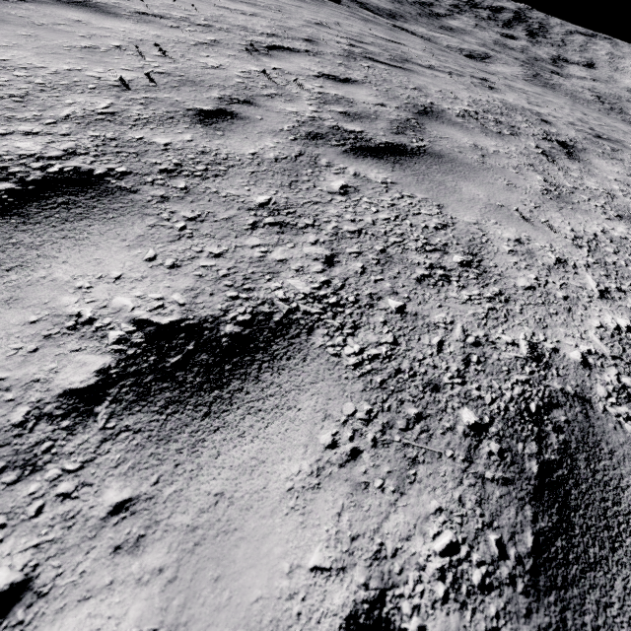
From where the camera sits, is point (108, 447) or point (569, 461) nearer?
point (108, 447)

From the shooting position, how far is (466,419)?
103 centimetres

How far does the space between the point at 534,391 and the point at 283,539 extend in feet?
3.37

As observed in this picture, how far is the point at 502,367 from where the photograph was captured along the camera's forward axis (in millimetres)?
1223

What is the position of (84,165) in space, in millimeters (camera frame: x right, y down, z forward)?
(-1088, -708, 1485)

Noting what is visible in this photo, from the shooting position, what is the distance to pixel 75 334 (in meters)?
0.92

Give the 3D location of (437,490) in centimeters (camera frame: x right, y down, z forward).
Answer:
(33, 47, 85)

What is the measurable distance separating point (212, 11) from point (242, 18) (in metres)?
0.45

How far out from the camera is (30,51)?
2279mm

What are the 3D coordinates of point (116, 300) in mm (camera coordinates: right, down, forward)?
(-652, -50, 1036)

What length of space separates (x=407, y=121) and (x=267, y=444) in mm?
3571

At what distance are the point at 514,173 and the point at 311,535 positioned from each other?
11.5 ft

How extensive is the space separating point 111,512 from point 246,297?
28.4 inches

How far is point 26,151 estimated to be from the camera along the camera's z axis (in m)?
1.46

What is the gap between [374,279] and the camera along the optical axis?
1.42m

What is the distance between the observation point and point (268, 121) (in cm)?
238

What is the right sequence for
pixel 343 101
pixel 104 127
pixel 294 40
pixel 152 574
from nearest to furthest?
pixel 152 574
pixel 104 127
pixel 343 101
pixel 294 40

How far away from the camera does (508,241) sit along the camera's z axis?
78.1 inches

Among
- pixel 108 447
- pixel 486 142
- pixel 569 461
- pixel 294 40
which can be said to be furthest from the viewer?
pixel 294 40

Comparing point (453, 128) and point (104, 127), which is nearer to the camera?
point (104, 127)

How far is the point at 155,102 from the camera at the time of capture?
214 cm

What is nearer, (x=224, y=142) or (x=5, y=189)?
(x=5, y=189)

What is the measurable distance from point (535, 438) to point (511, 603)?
1.61ft
